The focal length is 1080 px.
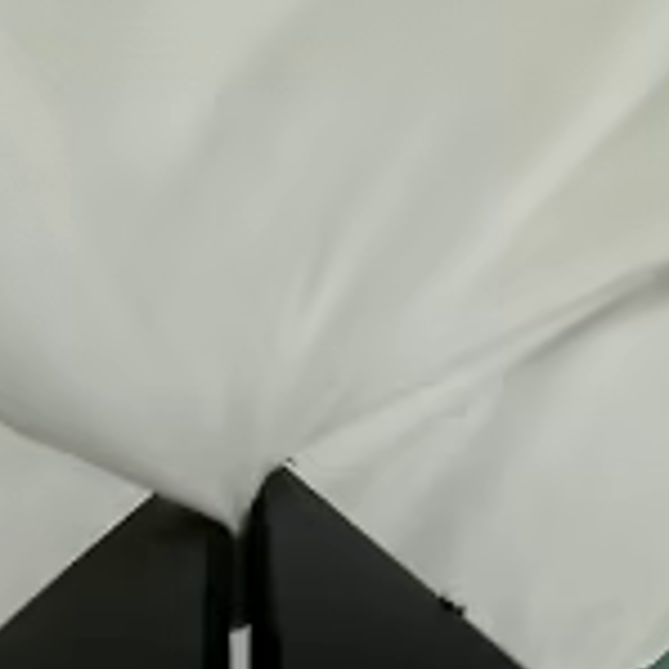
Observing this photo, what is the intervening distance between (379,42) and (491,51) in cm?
3.7

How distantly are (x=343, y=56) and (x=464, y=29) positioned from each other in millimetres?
38

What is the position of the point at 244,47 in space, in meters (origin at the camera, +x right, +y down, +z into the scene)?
(-0.021, -0.066, 0.248)

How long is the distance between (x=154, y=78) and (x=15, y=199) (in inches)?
1.62

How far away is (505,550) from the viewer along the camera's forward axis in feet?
1.233

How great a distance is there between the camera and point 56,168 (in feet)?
0.762

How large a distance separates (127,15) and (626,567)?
29.6 centimetres

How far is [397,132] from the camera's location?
0.929 ft

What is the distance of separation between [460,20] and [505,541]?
0.591ft

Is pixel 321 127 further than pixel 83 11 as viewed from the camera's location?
Yes

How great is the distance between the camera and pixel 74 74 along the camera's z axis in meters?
0.226

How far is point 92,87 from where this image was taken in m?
0.230

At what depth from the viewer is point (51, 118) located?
0.746 ft

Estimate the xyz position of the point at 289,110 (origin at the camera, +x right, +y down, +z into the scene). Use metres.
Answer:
(-0.011, -0.055, 0.262)

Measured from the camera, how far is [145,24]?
0.232 m

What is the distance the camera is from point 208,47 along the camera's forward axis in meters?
0.242

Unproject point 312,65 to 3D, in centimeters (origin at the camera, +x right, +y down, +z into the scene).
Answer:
(-0.5, -6.5, 26.0)

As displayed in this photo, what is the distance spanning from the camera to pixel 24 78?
8.67 inches

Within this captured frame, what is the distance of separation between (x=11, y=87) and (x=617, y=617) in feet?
1.056
